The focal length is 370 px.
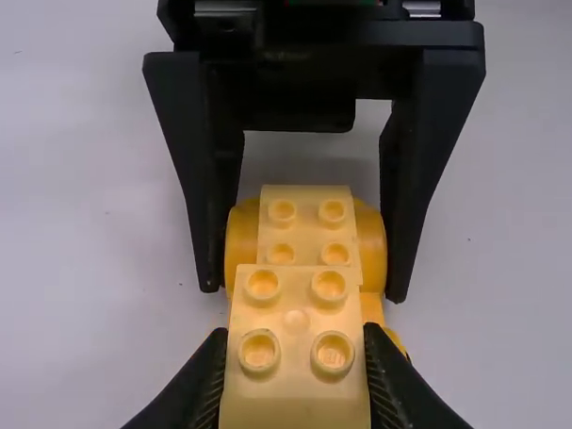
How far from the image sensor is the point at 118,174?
0.601 ft

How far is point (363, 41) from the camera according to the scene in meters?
0.104

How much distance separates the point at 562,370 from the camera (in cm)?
13.1

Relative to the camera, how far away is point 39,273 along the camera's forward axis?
0.152 meters

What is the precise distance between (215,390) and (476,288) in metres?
0.120

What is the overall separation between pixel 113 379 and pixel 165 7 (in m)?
0.124

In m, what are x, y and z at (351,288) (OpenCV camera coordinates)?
(0.017, 0.019, 0.093)

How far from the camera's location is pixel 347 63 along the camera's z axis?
0.113 meters

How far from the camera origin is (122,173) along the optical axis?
184mm

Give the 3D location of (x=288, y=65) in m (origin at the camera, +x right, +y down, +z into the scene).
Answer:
(0.001, -0.047, 0.116)

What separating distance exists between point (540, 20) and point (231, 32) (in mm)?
285

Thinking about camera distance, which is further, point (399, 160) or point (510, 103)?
point (510, 103)

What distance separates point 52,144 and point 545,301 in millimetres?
244

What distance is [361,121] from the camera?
0.208 metres

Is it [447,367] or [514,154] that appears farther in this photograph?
[514,154]

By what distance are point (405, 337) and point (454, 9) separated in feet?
0.371

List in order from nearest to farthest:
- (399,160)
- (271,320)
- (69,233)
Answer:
(271,320)
(399,160)
(69,233)

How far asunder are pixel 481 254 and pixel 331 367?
11.1 centimetres

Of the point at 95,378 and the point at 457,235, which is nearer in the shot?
the point at 95,378

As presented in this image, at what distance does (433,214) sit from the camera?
0.170 m

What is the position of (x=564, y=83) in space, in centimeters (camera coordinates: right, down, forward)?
(18.0, -8.5, 23.1)

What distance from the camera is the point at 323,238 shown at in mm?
114

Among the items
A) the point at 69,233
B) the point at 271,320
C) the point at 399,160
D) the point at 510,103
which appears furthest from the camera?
the point at 510,103
